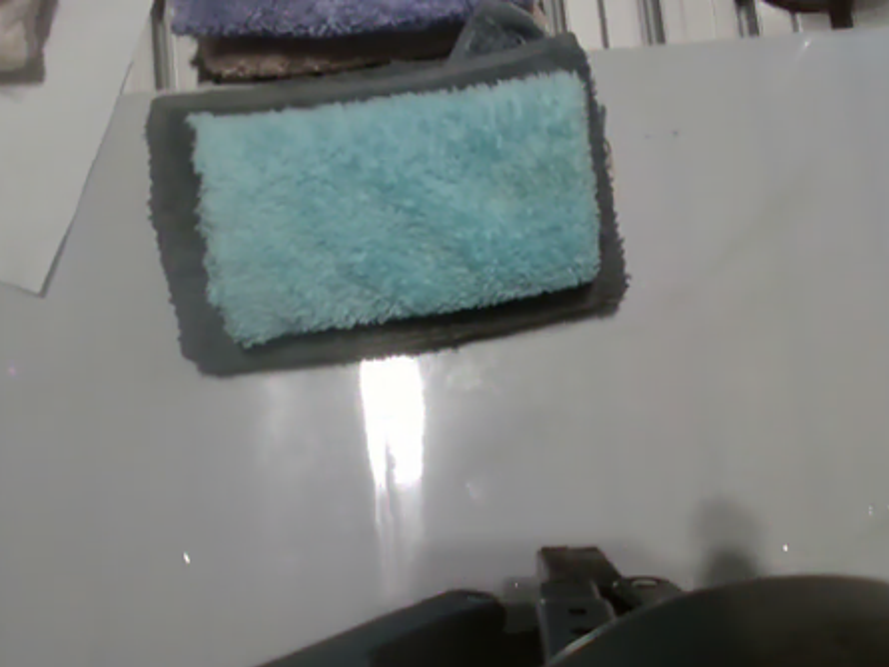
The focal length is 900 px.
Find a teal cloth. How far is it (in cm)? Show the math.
Pixel: (398, 206)
Opposite edges: (203, 232), (593, 186)
Span in pixels = √((593 − 203)² + (232 − 186)²) = 393 px
True span ≈ 14.4 cm
Distance from the camera = focal length × true span ÷ span in pixels = 900 × 14.4 ÷ 393 = 33.0 cm
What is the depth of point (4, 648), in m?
0.387
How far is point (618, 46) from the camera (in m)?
0.424
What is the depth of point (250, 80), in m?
0.417
